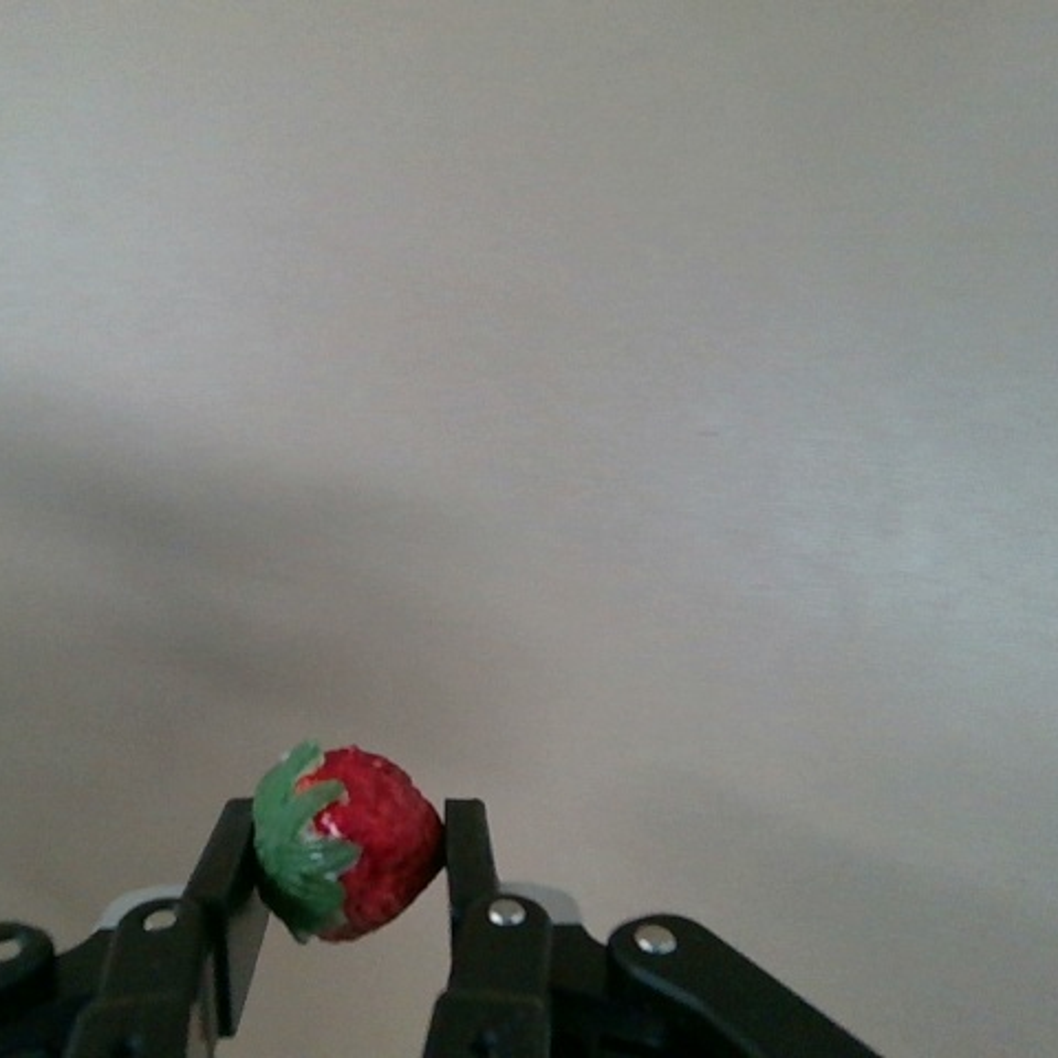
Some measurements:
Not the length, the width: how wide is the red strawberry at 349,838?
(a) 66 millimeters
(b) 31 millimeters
b

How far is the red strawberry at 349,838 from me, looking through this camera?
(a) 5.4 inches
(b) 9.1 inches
a

